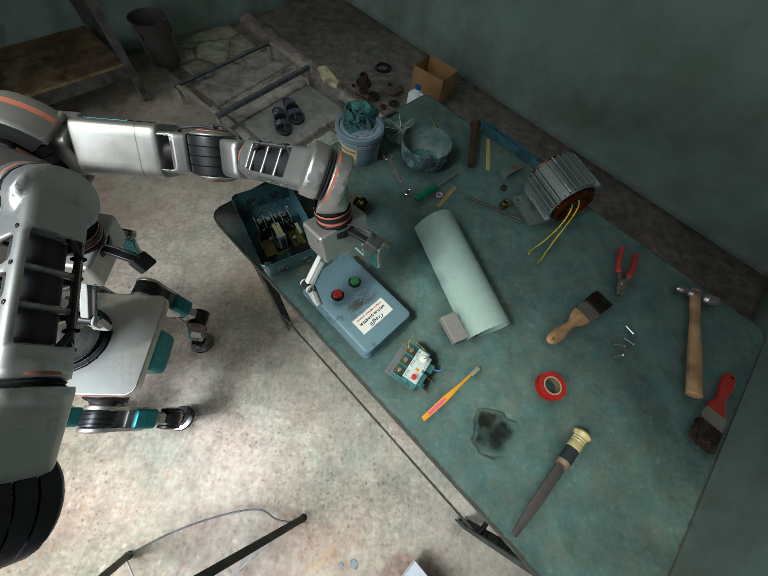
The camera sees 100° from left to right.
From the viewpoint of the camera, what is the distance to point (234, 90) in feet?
7.615

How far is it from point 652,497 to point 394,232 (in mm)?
808

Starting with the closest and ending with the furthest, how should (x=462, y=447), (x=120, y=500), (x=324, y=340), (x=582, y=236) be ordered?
(x=462, y=447) < (x=324, y=340) < (x=582, y=236) < (x=120, y=500)

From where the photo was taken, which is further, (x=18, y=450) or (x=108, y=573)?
(x=108, y=573)

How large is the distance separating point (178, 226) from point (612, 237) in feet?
6.514

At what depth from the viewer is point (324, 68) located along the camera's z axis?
2.451 metres

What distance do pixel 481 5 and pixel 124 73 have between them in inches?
94.23

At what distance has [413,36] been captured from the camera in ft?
9.114

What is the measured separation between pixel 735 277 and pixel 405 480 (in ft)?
7.718

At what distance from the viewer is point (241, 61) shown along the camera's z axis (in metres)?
2.485

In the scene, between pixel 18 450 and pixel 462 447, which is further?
pixel 462 447

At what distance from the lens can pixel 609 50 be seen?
75.47 inches

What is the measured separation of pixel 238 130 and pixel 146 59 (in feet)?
3.399

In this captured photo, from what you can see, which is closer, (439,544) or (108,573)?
(108,573)

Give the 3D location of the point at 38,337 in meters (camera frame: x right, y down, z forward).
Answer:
(-0.356, 0.051, 0.333)

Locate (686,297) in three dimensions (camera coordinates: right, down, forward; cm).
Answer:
(83.1, 2.6, 88.7)

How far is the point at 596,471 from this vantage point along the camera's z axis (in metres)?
0.666

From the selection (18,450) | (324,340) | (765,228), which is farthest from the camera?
(765,228)

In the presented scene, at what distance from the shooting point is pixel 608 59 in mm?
1945

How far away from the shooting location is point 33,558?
1.117 metres

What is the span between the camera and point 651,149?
2.056m

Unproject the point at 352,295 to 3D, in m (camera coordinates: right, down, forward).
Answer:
(-0.073, 0.017, 0.745)

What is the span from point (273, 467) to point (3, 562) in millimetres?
1134
